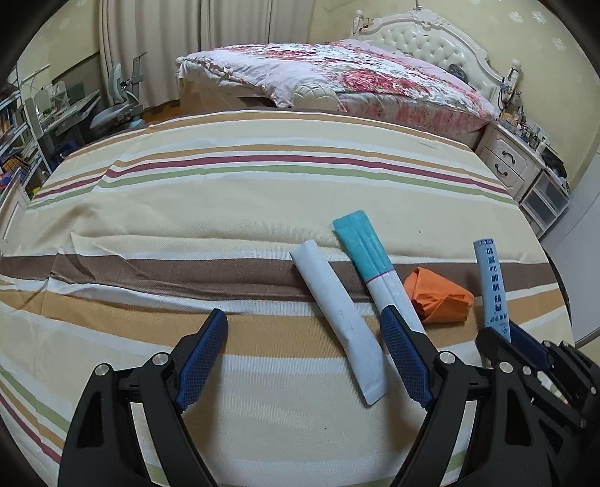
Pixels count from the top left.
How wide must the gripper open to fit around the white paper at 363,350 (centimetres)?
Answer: 1.6 centimetres
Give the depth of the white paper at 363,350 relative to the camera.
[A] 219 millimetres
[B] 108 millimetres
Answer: B
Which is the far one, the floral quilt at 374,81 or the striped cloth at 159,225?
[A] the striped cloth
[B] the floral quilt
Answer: B
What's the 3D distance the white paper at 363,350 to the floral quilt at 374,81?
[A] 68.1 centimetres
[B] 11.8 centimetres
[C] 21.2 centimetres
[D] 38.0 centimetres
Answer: A
